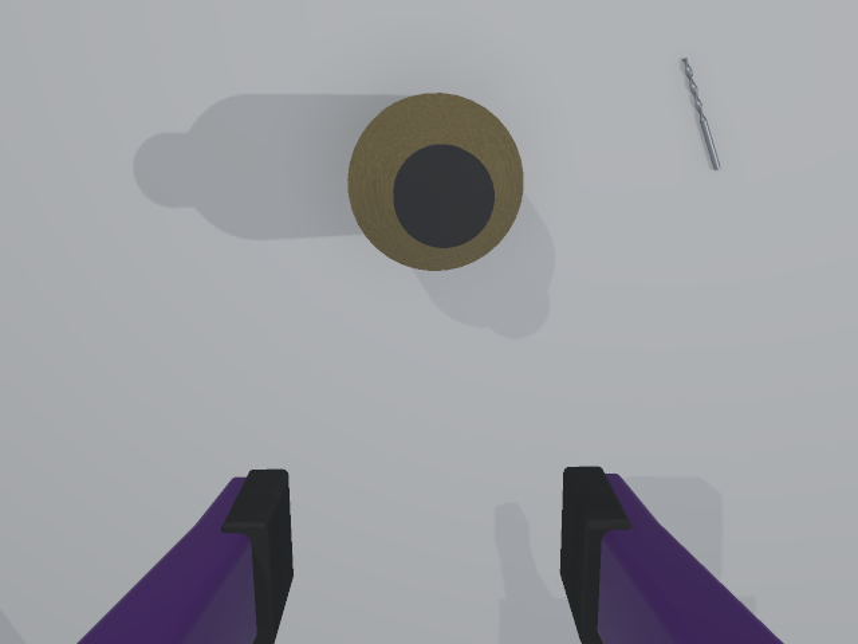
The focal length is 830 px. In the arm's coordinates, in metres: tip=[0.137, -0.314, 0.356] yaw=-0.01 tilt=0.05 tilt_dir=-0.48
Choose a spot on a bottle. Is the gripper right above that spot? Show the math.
Bottle: at (435, 181)
Spot straight below the gripper: (402, 256)
Error right in the image ≈ 0.008 m
Error up in the image ≈ 0.047 m
Image right, in the arm's axes = (cos(yaw), sin(yaw)) = (cos(-0.01), sin(-0.01)) = (1.000, -0.010)
Image up, in the arm's axes = (-sin(yaw), cos(yaw)) = (0.010, 1.000)
Move = error right × image right + error up × image up = 0.008 × (1.000, -0.010) + 0.047 × (0.010, 1.000) = (0.008, 0.047) m
Goal = tip + move = (0.137, -0.314) + (0.008, 0.047) = (0.145, -0.267) m
Length of the move = √(0.008² + 0.047²) = 0.048 m
Lined up (within 0.02 m)? 0.048 ≥ 0.02, so no
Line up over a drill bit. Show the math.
Drill bit: at (703, 118)
Spot straight below the gripper: (402, 256)
Error right in the image ≈ 0.137 m
Error up in the image ≈ 0.062 m
Image right, in the arm's axes = (cos(yaw), sin(yaw)) = (cos(-0.01), sin(-0.01)) = (1.000, -0.010)
Image up, in the arm's axes = (-sin(yaw), cos(yaw)) = (0.010, 1.000)
Move = error right × image right + error up × image up = 0.137 × (1.000, -0.010) + 0.062 × (0.010, 1.000) = (0.138, 0.061) m
Goal = tip + move = (0.137, -0.314) + (0.138, 0.061) = (0.275, -0.253) m
Length of the move = √(0.138² + 0.061²) = 0.151 m
Already lined up (within 0.02 m)? 0.151 ≥ 0.02, so no
